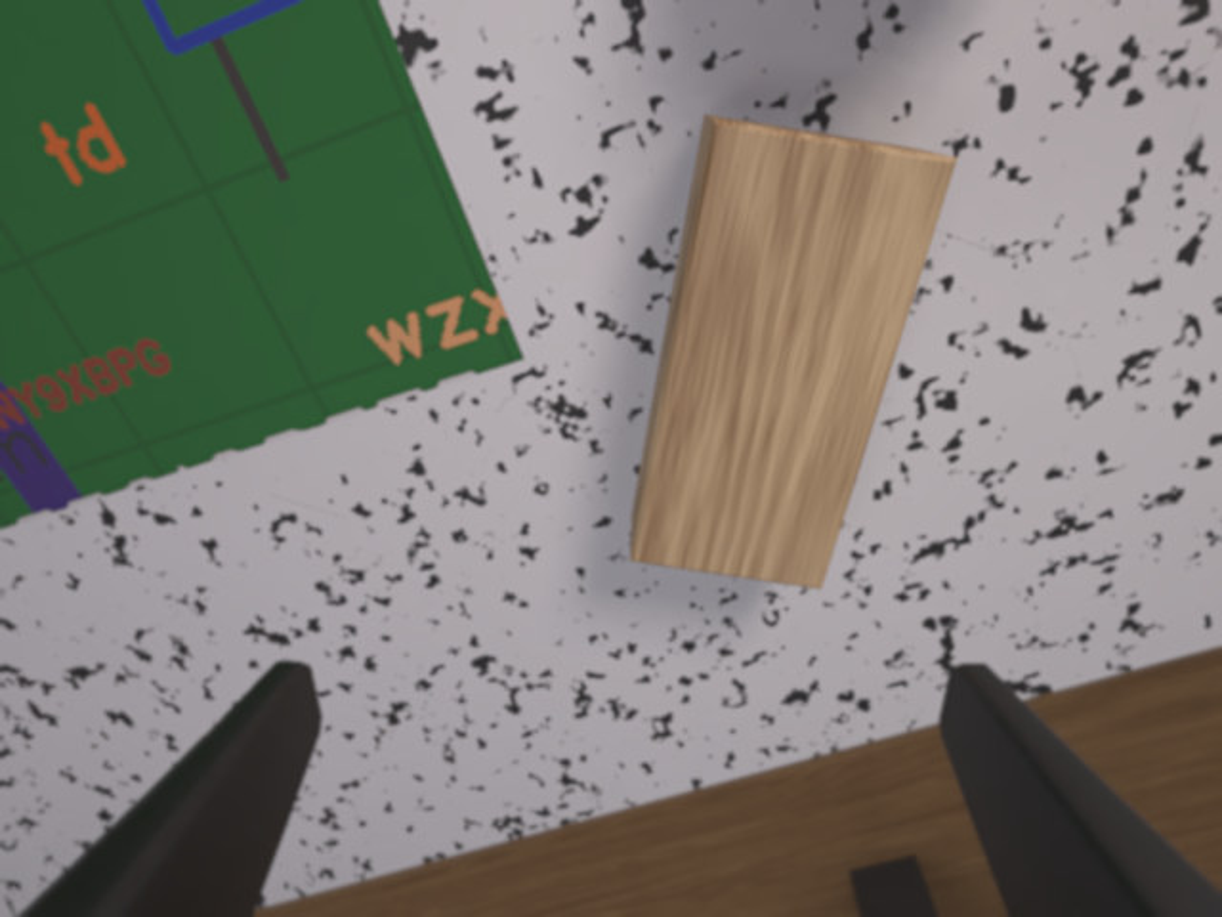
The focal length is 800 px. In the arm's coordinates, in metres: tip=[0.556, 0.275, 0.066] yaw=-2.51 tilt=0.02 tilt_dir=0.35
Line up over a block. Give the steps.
Block: pixel (779, 344)
Where the gripper would land: (638, 348)
Error right in the picture ≈ 0.032 m
Error up in the picture ≈ 0.010 m
Picture right, in the arm's axes = (cos(yaw), sin(yaw)) = (cos(-2.51), sin(-2.51)) = (-0.807, -0.590)
Picture up, in the arm's axes = (-sin(yaw), cos(yaw)) = (0.590, -0.807)
Move = error right × picture right + error up × picture up = 0.032 × (-0.807, -0.590) + 0.010 × (0.590, -0.807) = (-0.020, -0.027) m
New position = tip + move = (0.556, 0.275) + (-0.020, -0.027) = (0.536, 0.248) m
Length of the move = √((-0.020)² + (-0.027)²) = 0.034 m
Lined up to begin with (within 0.02 m)? 0.034 ≥ 0.02, so no
